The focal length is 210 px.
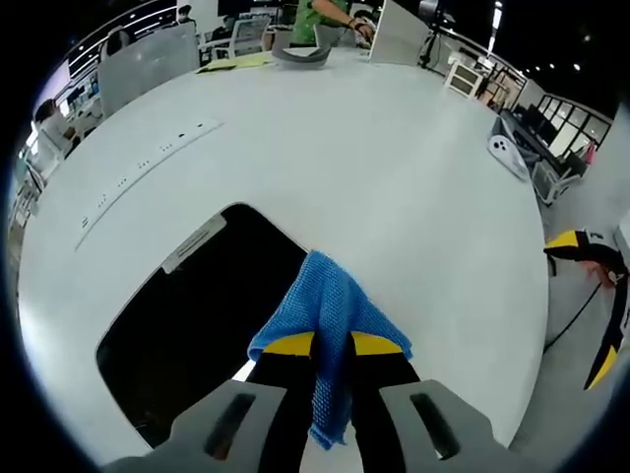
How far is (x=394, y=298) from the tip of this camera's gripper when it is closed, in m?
0.068

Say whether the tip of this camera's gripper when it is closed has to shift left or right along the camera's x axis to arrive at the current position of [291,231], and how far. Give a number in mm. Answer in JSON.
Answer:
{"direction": "left", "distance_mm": 27}

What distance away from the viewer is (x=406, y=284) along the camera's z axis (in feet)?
0.547

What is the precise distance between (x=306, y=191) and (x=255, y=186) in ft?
0.172

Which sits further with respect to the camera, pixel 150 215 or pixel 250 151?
pixel 250 151

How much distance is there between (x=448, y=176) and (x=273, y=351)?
0.304 meters

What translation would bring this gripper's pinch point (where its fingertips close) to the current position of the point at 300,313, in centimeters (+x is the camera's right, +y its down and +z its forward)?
(-1.2, -0.9, -1.0)

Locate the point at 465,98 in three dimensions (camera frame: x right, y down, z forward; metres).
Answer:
(0.750, -0.772, 0.731)

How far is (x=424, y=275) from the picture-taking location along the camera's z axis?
0.173 m

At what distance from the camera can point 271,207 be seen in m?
0.186

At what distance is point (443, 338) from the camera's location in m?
0.145

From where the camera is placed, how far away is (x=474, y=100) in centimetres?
82.6

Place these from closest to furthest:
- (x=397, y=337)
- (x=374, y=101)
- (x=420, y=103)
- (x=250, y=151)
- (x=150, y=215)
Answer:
(x=397, y=337) → (x=150, y=215) → (x=250, y=151) → (x=374, y=101) → (x=420, y=103)

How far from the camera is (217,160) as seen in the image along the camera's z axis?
211 millimetres

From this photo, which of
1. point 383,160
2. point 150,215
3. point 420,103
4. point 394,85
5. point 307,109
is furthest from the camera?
point 394,85

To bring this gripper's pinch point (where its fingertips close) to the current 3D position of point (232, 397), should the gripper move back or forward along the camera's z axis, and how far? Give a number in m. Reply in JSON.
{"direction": "back", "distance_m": 0.074}

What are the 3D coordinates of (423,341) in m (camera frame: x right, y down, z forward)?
(0.080, 0.082, 0.143)

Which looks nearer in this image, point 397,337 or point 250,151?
point 397,337

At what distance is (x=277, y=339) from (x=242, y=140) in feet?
0.791

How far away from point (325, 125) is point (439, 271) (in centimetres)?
24.5

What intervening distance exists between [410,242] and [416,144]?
7.78 inches

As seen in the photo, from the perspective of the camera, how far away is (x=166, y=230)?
0.159m

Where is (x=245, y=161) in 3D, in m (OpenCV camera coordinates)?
(-0.092, -0.092, 0.214)

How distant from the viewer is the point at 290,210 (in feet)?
0.615

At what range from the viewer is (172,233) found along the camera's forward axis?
158 mm

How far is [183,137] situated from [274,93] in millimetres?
199

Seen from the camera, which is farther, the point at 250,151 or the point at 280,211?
the point at 250,151
